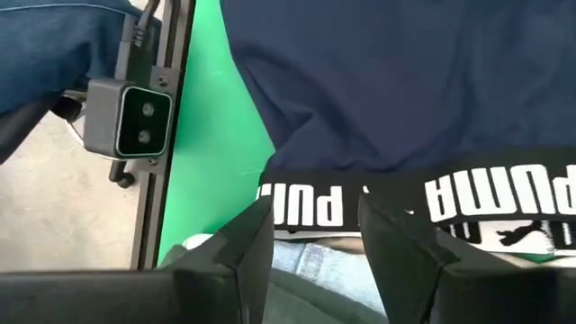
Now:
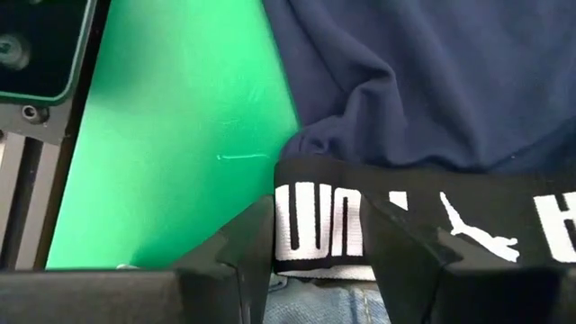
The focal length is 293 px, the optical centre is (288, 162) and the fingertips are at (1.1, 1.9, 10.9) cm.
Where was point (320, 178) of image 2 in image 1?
[289, 180]
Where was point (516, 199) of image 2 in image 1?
[415, 185]
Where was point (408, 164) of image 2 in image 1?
[342, 167]
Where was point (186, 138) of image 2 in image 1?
[221, 165]
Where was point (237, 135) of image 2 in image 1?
[245, 161]
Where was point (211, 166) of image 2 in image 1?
[234, 179]
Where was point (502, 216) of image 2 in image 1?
[405, 196]
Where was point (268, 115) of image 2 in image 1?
[260, 148]
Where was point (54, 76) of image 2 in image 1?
[158, 143]
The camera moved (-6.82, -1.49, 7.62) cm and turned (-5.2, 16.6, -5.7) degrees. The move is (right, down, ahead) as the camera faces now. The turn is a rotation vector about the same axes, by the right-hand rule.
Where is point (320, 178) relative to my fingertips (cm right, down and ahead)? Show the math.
In image 1: (289, 180)
Lens distortion: small
Corrected for the turn = (289, 180) rotated by (5.2, -16.6, 5.7) degrees = (201, 149)
Shift in x = 201 - 320 = -119 px
Pixels from centre = 201 - 288 = -87 px
Depth = (focal length * move right - pixels from centre * move ahead) / shift = (293 * (-6.82) - (-87) * 7.62) / (-119) = (-1998.26 - (-662.94)) / (-119) = -1335.32 / (-119) = 11.2 cm
Right of the camera = (x - centre x) * depth / focal length = (320 - 288) * 11.2 / 293 = 1.2 cm
Down from the camera = (y - centre y) * depth / focal length = (178 - 162) * 11.2 / 293 = 0.6 cm
Offset = (right, down, depth) - fingertips = (1.2, 0.6, 11.2) - (1.1, 1.9, 10.9) = (0.1, -1.3, 0.3) cm
Between the fingers? maybe
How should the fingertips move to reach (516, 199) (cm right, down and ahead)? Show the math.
In image 1: (415, 185)
Lens distortion: small
Corrected for the turn = (415, 185) rotated by (5.2, -16.6, 5.7) degrees = (322, 165)
Shift in x = 322 - 516 = -194 px
Pixels from centre = 322 - 288 = 34 px
Depth = (focal length * move right - pixels from centre * move ahead) / shift = (293 * (-6.82) - 34 * 7.62) / (-194) = (-1998.26 - 259.08) / (-194) = -2257.34 / (-194) = 11.6 cm
Right of the camera ~ 9.2 cm
Down from the camera ~ 1.5 cm
Offset = (right, down, depth) - fingertips = (9.2, 1.5, 11.6) - (1.1, 1.9, 10.9) = (8.1, -0.4, 0.7) cm
Between the fingers? no
